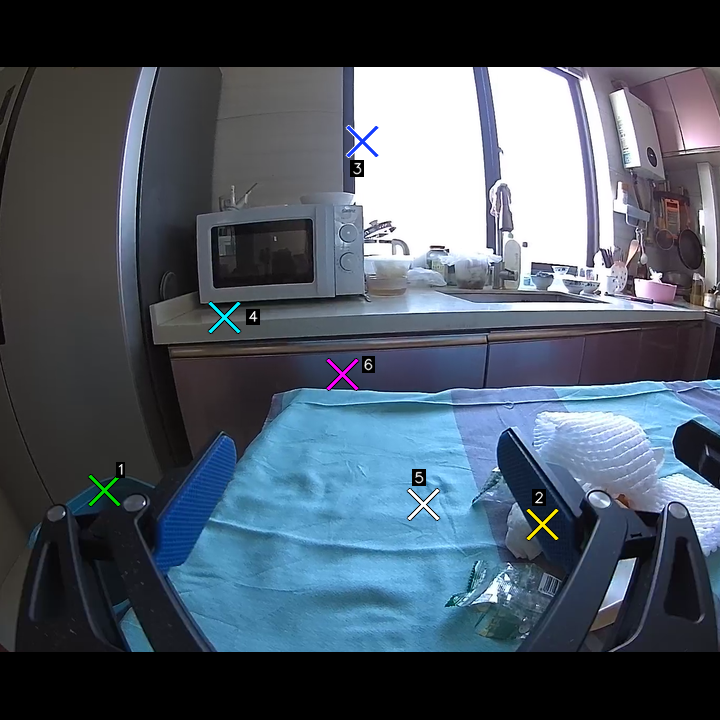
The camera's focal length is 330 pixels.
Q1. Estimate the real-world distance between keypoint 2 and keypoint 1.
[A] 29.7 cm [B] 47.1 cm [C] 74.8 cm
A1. [B]

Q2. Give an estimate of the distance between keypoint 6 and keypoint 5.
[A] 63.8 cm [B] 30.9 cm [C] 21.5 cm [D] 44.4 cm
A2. [D]

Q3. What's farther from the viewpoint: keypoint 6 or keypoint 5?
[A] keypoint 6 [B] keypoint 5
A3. [A]

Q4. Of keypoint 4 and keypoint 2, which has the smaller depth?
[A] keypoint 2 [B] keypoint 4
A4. [A]

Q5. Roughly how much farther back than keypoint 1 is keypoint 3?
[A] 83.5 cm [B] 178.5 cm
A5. [A]

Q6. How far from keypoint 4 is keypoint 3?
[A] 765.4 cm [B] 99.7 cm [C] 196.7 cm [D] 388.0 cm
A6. [B]

